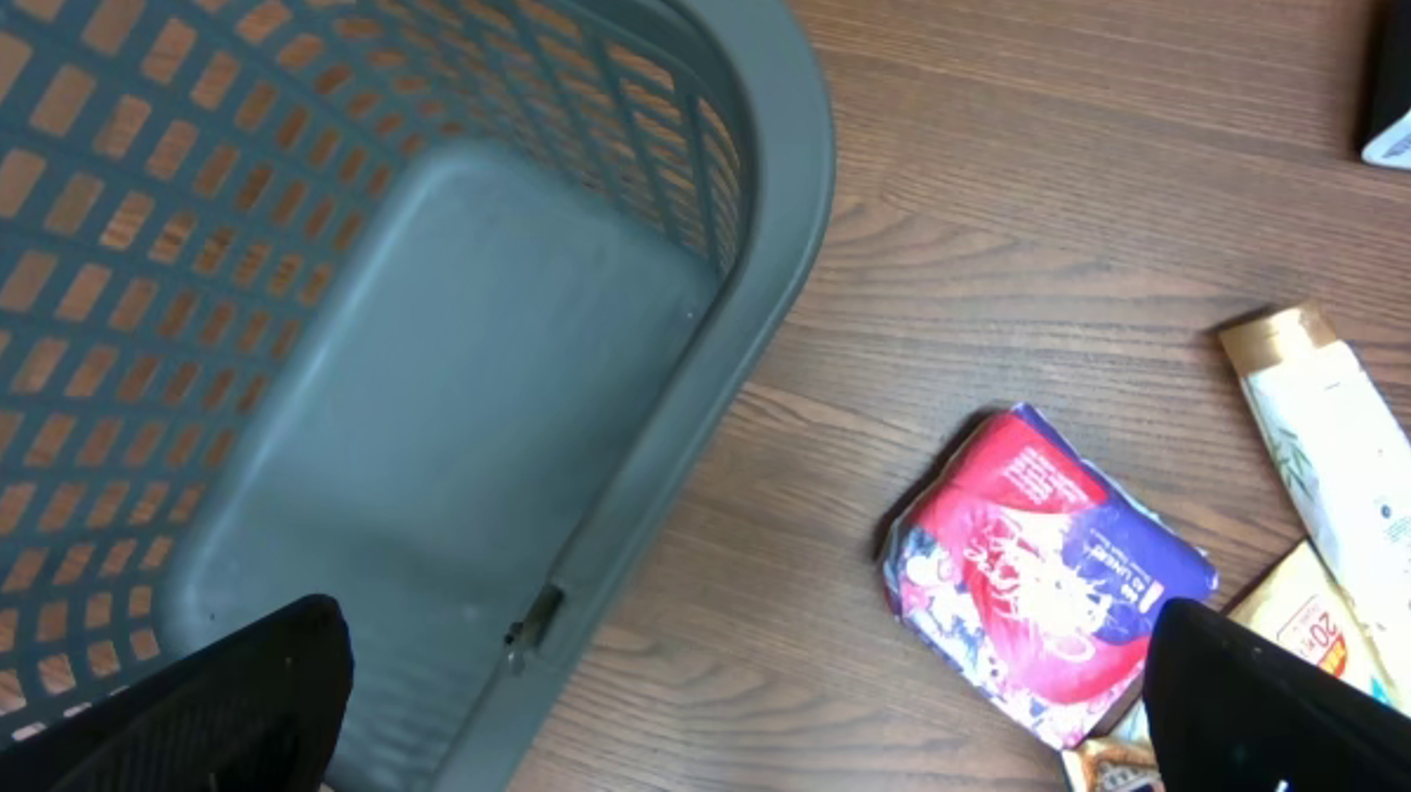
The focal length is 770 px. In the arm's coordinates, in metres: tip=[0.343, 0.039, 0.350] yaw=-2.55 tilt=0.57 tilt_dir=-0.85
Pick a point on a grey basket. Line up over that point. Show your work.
Grey basket: pixel (406, 187)
Going straight down, the gripper lands at: (783, 491)
Offset right in the picture ≈ -0.227 m
Offset up in the picture ≈ 0.179 m
Picture right, in the arm's axes = (cos(yaw), sin(yaw)) = (cos(-2.55), sin(-2.55)) = (-0.830, -0.558)
Picture up, in the arm's axes = (-sin(yaw), cos(yaw)) = (0.558, -0.830)
Move = offset right × picture right + offset up × picture up = -0.227 × (-0.830, -0.558) + 0.179 × (0.558, -0.830) = (0.288, -0.022) m
Target = tip + move = (0.343, 0.039) + (0.288, -0.022) = (0.631, 0.017) m
Distance to move = √(0.288² + (-0.022)²) = 0.289 m
Lined up to begin with (within 0.02 m)? 0.289 ≥ 0.02, so no
